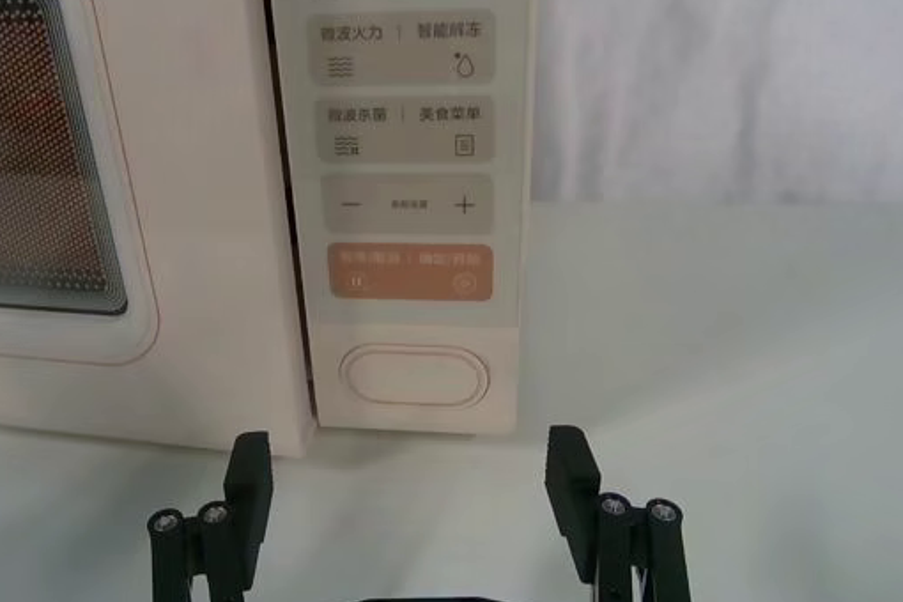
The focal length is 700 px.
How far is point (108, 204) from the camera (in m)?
0.253
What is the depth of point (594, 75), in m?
0.530
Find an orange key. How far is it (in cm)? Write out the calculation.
Pixel: (408, 273)
Edge pixels: (328, 272), (493, 272)
Size in pixels = 493 - 328 = 165 px
True size ≈ 5.9 cm
Distance from the camera = focal length · true size / size in pixels = 700 · 5.9 / 165 = 25.0 cm
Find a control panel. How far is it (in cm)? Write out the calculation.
Pixel: (395, 128)
Edge pixels: (284, 110), (530, 110)
Size in pixels = 530 - 284 = 246 px
True size ≈ 7.9 cm
Distance from the camera = focal length · true size / size in pixels = 700 · 7.9 / 246 = 22.5 cm
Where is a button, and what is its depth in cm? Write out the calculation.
Pixel: (413, 376)
Edge pixels: (342, 377), (489, 377)
Size in pixels = 489 - 342 = 147 px
True size ≈ 5.7 cm
Distance from the camera = focal length · true size / size in pixels = 700 · 5.7 / 147 = 27.1 cm
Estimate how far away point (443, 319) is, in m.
0.254
